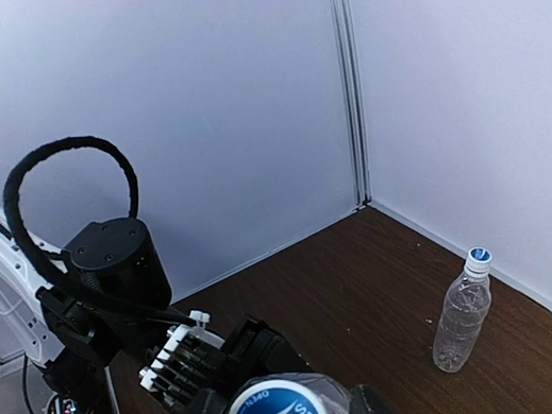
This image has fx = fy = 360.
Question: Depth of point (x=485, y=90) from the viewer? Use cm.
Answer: The depth is 51.2 centimeters.

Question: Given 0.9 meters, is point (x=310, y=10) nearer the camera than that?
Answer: yes

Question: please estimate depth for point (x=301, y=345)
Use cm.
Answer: It's roughly 57.4 centimeters from the lens.

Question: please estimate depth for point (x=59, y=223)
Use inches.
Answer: Estimated at 23.7 inches.

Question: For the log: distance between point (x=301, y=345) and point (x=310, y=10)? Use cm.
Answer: 66.2 centimeters

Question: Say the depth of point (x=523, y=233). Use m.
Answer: Around 0.543 meters.

